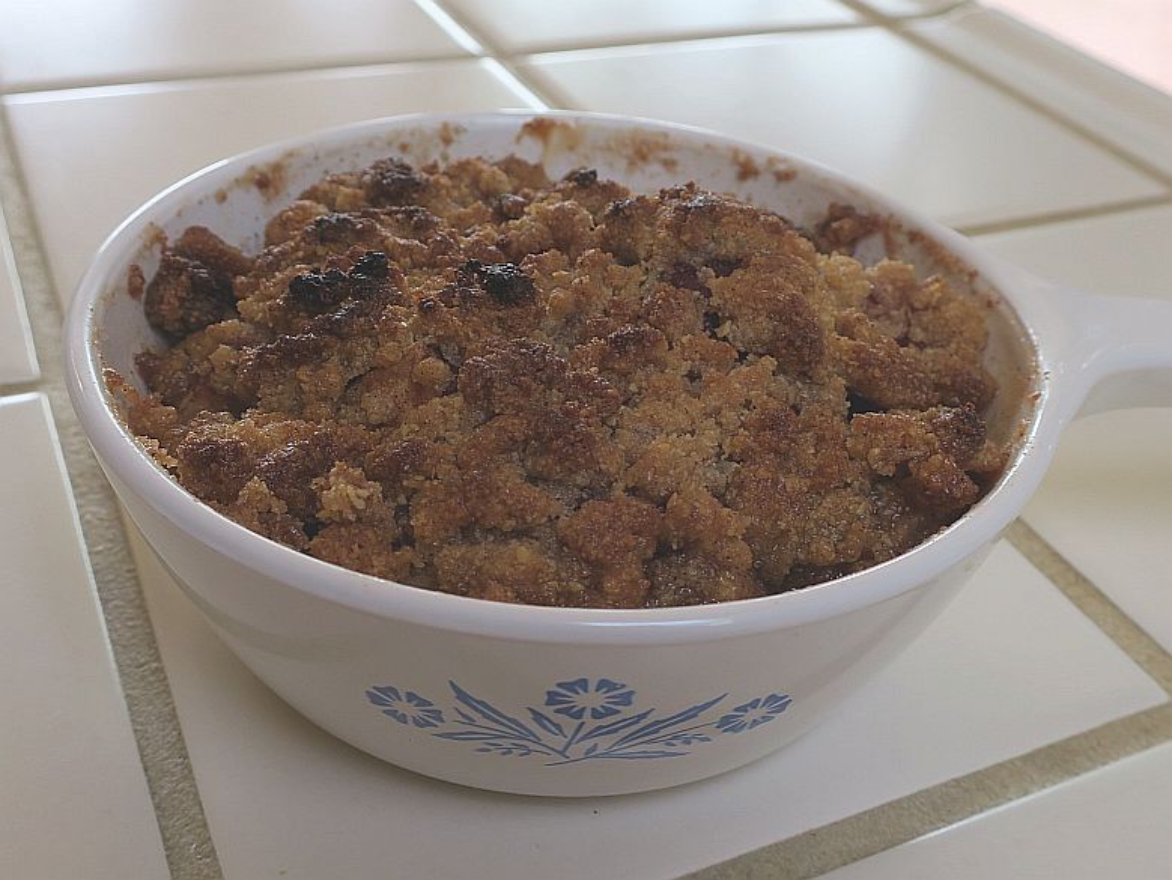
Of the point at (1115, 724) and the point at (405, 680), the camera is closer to the point at (405, 680).
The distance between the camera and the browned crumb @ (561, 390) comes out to 30.9 cm.
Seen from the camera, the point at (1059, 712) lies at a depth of 33.9 cm.
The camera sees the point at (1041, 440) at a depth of 31.2 cm.
